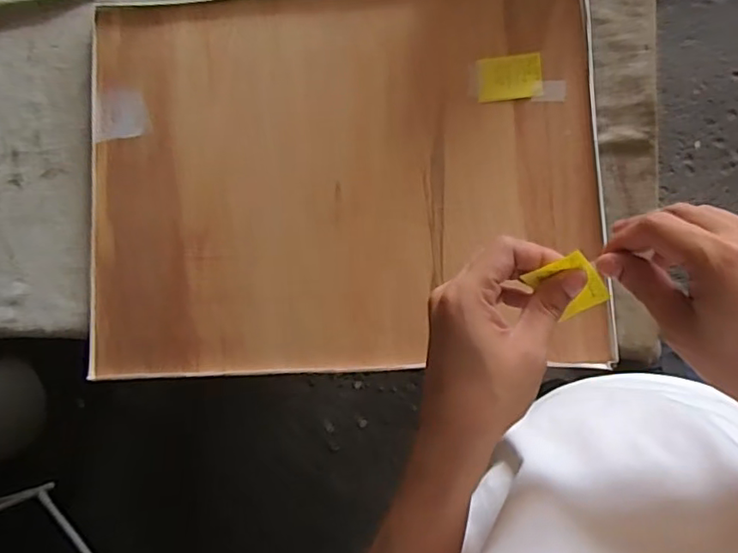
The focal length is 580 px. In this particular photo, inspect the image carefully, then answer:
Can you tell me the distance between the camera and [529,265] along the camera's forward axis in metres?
0.33

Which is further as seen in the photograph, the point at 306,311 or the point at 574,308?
the point at 306,311

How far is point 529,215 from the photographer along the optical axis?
643 millimetres

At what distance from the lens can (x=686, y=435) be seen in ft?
1.30

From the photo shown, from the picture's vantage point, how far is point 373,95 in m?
0.67

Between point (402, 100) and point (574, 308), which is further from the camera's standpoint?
point (402, 100)

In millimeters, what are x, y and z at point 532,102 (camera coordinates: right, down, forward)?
(190, -202, 641)

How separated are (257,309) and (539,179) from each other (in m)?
0.36

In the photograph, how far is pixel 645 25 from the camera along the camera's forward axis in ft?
2.05

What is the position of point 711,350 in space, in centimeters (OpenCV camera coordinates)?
(16.8, 3.6, 26.9)

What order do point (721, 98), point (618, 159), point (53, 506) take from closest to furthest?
point (618, 159) < point (721, 98) < point (53, 506)

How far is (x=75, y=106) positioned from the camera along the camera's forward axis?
0.78 m

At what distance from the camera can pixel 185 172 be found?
0.73 meters

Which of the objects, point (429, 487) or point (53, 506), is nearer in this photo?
point (429, 487)

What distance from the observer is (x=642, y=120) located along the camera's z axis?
2.013ft

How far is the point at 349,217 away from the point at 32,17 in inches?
19.75

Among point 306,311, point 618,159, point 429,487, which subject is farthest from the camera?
point 306,311

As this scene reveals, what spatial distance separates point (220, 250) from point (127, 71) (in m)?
0.26

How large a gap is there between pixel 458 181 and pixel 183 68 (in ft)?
1.22

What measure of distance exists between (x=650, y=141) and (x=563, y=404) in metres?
0.32

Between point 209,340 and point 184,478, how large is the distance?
1020 mm

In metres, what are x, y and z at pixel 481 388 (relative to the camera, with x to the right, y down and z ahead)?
(0.062, 0.060, 0.313)

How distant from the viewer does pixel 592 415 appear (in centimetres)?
48.4
